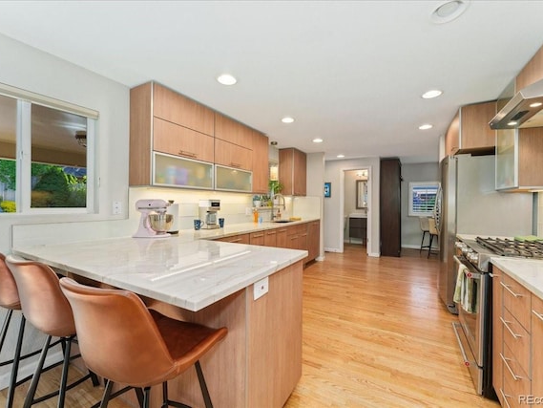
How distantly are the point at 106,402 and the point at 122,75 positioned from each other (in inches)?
90.4

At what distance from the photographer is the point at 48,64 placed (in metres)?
1.89

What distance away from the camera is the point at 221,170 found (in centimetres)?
318

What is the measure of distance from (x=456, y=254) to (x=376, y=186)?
3457mm

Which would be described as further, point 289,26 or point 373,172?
point 373,172

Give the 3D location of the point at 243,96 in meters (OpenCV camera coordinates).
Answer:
(-0.28, -1.08, 2.55)

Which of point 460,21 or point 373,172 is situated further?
point 373,172

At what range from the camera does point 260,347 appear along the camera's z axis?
1210 mm

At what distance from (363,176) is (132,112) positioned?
6.44 m

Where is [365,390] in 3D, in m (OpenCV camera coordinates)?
(0.61, 1.21, 1.64)

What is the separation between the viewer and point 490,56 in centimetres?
178

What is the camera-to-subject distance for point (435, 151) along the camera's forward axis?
16.7ft

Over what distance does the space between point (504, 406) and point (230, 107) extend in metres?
3.18

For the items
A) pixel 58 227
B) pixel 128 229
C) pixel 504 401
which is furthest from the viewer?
pixel 128 229

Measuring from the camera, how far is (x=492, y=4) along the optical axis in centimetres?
131

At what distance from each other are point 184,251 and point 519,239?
2665 mm

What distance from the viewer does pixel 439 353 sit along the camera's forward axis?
6.70 ft

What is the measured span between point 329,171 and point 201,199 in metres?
3.78

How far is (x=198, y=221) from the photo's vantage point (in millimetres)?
3054

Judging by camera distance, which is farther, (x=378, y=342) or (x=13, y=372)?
(x=378, y=342)

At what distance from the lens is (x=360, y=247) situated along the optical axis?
6.72 meters

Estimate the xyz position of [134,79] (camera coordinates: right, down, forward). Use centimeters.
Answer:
(-121, -109, 225)

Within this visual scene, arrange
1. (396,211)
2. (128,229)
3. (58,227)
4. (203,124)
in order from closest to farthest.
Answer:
(58,227) → (128,229) → (203,124) → (396,211)
